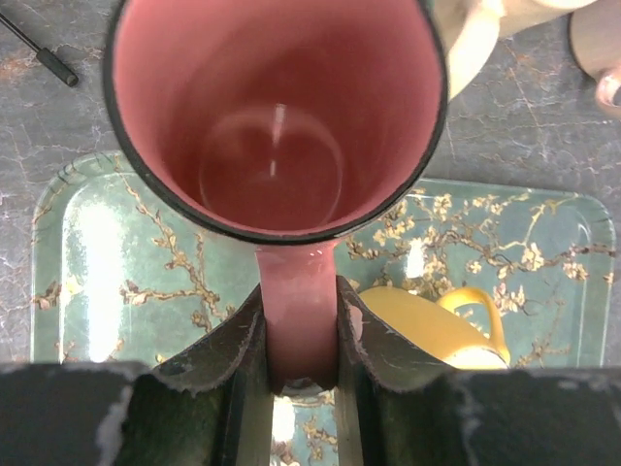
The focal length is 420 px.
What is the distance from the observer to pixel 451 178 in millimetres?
331

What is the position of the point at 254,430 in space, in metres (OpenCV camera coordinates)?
(-0.012, 0.044, 0.092)

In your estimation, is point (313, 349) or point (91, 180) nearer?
point (313, 349)

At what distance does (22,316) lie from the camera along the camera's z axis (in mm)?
241

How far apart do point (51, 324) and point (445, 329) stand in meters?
0.225

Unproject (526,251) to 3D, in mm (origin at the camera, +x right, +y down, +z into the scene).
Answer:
(184, 16, 355)

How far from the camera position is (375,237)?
307 mm

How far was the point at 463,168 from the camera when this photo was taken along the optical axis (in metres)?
0.334

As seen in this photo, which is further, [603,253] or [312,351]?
[603,253]

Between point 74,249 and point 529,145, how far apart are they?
0.353 metres

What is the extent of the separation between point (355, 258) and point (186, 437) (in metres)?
0.258

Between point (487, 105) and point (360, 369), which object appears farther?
point (487, 105)

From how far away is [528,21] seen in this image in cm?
20.1

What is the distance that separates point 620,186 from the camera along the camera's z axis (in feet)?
1.290

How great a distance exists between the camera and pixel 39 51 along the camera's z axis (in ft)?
0.728

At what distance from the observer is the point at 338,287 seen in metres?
0.130

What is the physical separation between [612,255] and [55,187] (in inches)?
17.12
